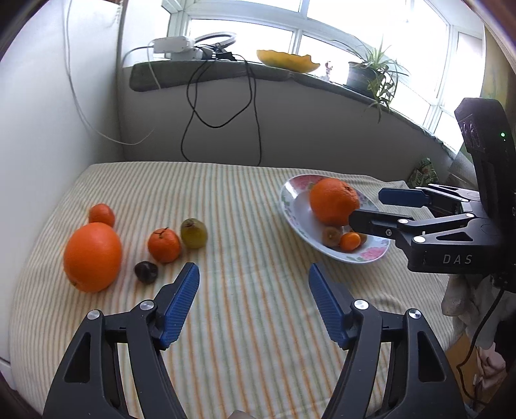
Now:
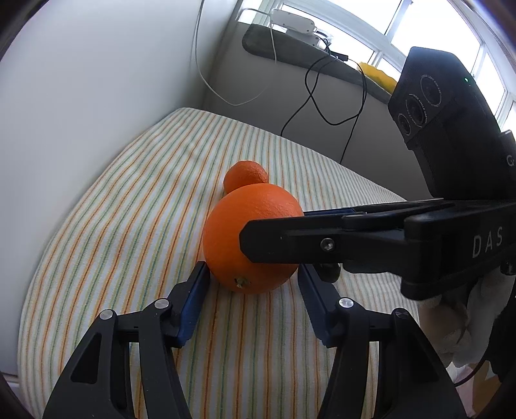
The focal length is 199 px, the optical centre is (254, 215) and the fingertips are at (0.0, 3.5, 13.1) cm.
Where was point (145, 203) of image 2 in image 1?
[56, 249]
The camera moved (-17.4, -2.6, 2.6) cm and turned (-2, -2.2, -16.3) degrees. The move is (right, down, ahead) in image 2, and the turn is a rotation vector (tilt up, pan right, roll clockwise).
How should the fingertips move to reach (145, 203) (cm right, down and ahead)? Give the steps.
In image 1: (56, 249)
Lens distortion: too large to triangulate
Estimated depth ≈ 14.6 cm
Right of the camera ≈ -8.9 cm
Down from the camera ≈ -1.0 cm
From the fingertips = (right, down, depth) - fingertips = (-8.9, -1.0, 14.6) - (0.0, 3.5, 13.1) = (-8.9, -4.5, 1.5) cm
Is that point where the fingertips would close? no
